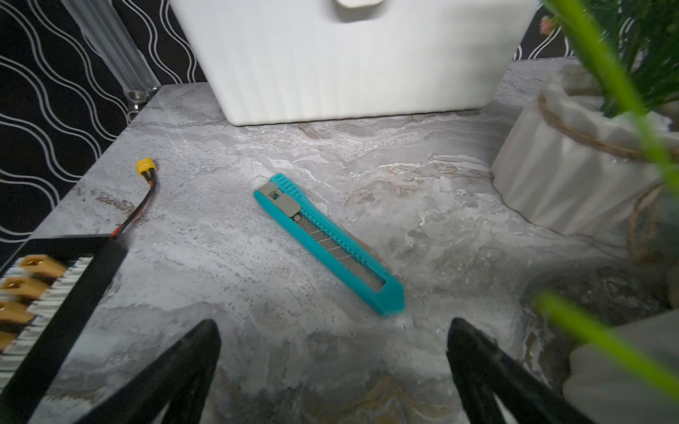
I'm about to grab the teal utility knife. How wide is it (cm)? 2.7 cm
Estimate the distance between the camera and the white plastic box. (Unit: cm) 22.9 cm
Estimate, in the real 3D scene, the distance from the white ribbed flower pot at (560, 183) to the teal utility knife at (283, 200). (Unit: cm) 19.7 cm
